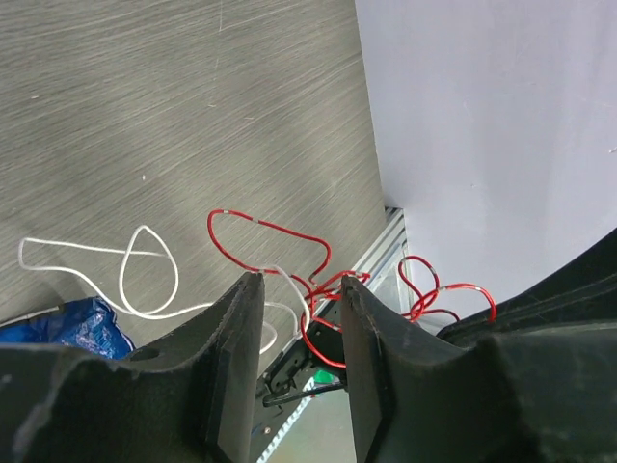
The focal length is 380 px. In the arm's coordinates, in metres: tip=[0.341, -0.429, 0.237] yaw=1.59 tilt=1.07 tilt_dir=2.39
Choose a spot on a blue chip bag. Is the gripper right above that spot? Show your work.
Blue chip bag: pixel (82, 323)
Going straight down, the gripper lands at: (74, 223)
Offset right in the image ≈ -0.018 m (as if seen from straight overhead; perspective puts the point's pixel right of the landing spot)
Offset up in the image ≈ -0.061 m
Image right, in the arm's axes = (cos(yaw), sin(yaw)) = (cos(1.59), sin(1.59)) = (-0.019, 1.000)
Image up, in the arm's axes = (-sin(yaw), cos(yaw)) = (-1.000, -0.019)
Move = offset right × image right + offset up × image up = -0.018 × (-0.019, 1.000) + (-0.061) × (-1.000, -0.019) = (0.061, -0.017) m
New position = tip + move = (0.341, -0.429) + (0.061, -0.017) = (0.402, -0.446) m
Distance to move = √(0.061² + (-0.017)²) = 0.063 m
Lined up (within 0.02 m)? 0.063 ≥ 0.02, so no
